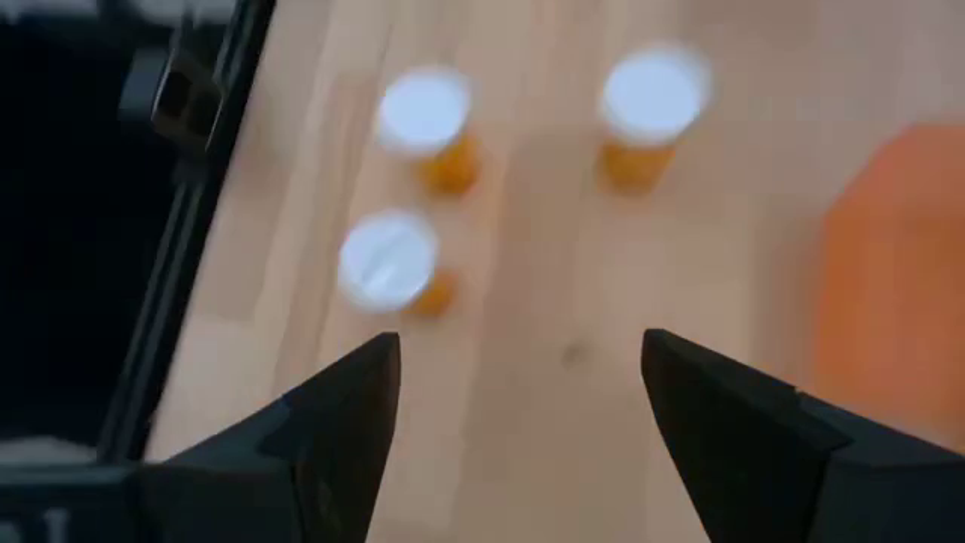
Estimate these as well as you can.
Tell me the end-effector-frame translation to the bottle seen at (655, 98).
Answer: 2.8 in to the right, 2.0 in up and 5.7 in forward
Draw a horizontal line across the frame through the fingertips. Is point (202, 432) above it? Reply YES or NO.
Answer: NO
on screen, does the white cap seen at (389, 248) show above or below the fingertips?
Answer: above
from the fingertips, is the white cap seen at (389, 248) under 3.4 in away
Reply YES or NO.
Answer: NO
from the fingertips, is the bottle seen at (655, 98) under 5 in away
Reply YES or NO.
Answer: NO
